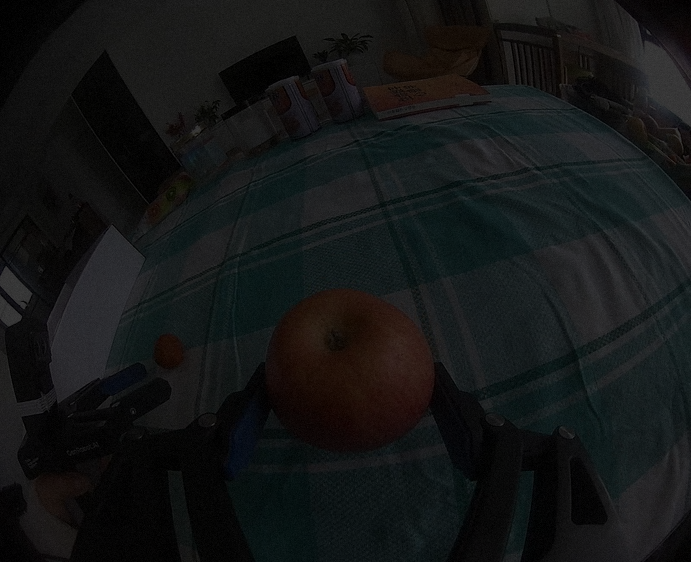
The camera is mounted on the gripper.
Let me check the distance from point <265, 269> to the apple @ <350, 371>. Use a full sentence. A string stretched from point <265, 269> to the apple @ <350, 371> would measure 7.0 inches.
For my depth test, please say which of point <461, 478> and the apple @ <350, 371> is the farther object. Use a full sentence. Of point <461, 478> and the apple @ <350, 371>, the one sitting further away is point <461, 478>.
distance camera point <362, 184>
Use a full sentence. In camera coordinates, point <362, 184> has a depth of 10.1 inches.
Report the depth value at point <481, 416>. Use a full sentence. From the lens, point <481, 416> is about 2.8 inches away.
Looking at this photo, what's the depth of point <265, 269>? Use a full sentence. The distance between the lens and point <265, 269> is 9.0 inches.
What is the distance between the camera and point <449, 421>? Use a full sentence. From the look of it, point <449, 421> is 3.1 inches from the camera.
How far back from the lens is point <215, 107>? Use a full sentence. From the look of it, point <215, 107> is 79.4 inches from the camera.
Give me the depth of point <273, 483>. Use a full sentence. Along the camera's viewing axis, point <273, 483> is 4.8 inches out.
